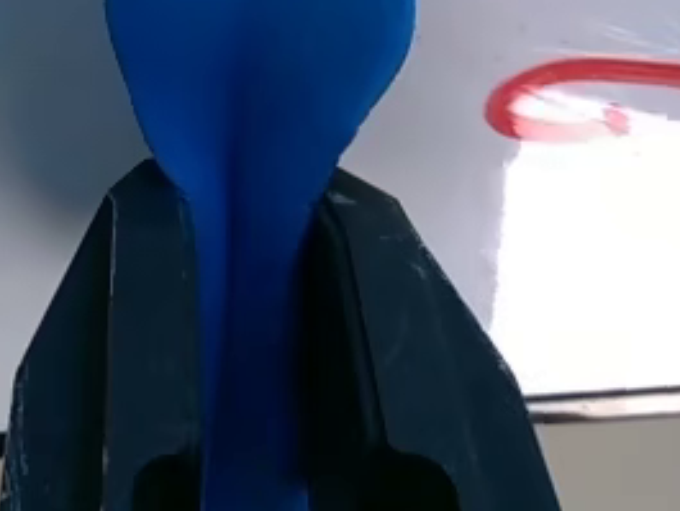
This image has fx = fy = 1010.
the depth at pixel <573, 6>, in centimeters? 14.6
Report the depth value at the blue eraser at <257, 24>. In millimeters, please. 106
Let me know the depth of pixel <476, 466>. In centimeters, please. 8.5
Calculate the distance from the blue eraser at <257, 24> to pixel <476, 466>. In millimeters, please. 49
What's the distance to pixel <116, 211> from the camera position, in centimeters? 10.2
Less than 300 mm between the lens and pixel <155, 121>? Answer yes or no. Yes
